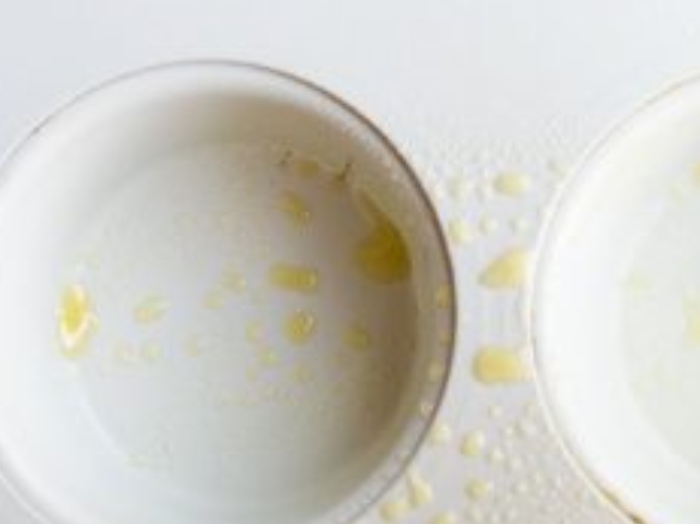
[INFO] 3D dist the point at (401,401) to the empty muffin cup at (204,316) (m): 0.032
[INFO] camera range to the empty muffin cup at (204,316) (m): 0.568
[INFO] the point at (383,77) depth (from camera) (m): 0.549
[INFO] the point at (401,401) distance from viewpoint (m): 0.560
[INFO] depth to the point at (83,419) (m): 0.566
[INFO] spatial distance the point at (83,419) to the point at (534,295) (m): 0.071
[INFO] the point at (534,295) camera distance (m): 0.545
